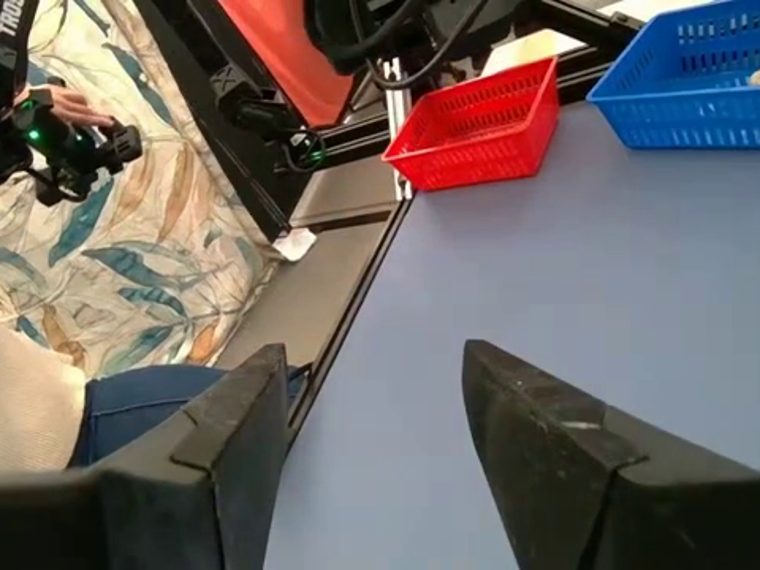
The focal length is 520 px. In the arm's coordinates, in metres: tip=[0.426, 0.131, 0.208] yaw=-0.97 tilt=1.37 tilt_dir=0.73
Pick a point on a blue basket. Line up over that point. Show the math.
Blue basket: pixel (676, 97)
Going straight down, the gripper lands: below the picture
Gap right in the picture ≈ 0.187 m
Gap up in the picture ≈ 0.279 m
Picture right, in the arm's axes = (cos(yaw), sin(yaw)) = (cos(-0.97), sin(-0.97)) = (0.565, -0.825)
Picture up, in the arm's axes = (-sin(yaw), cos(yaw)) = (0.825, 0.565)
Move = gap right · picture right + gap up · picture up = 0.187 · (0.565, -0.825) + 0.279 · (0.825, 0.565) = (0.336, 0.003) m
New position = tip + move = (0.426, 0.131) + (0.336, 0.003) = (0.762, 0.134) m
Distance to move = √(0.336² + 0.003²) = 0.336 m
Lined up to begin with (within 0.02 m)? 0.336 ≥ 0.02, so no
